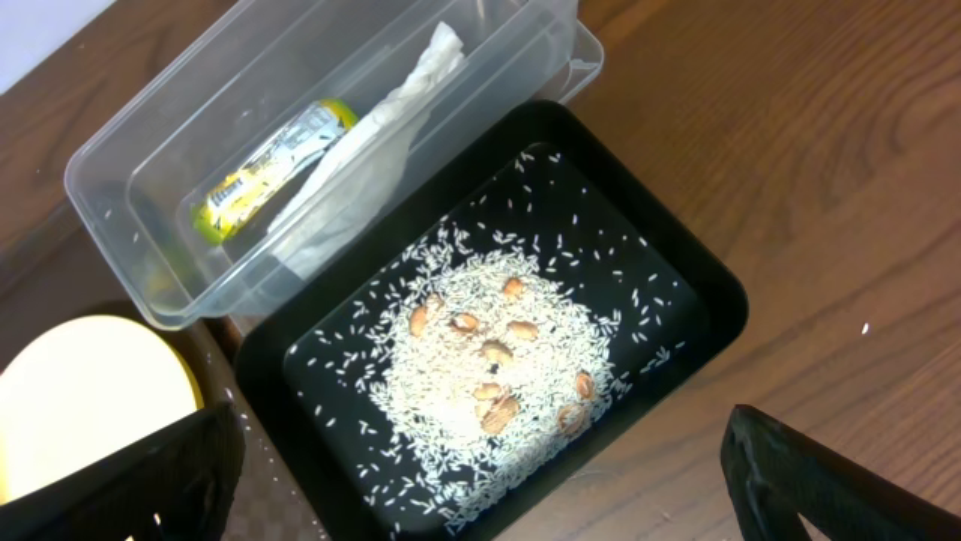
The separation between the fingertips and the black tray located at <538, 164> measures 267 mm.
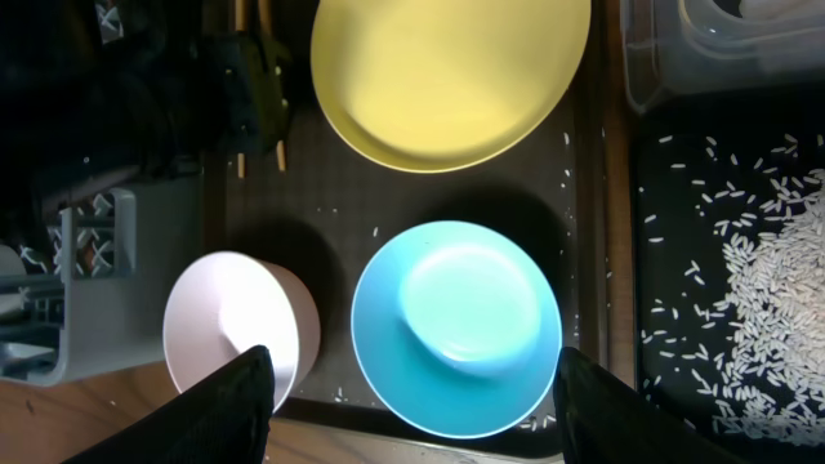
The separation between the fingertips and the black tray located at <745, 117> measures 244 mm.
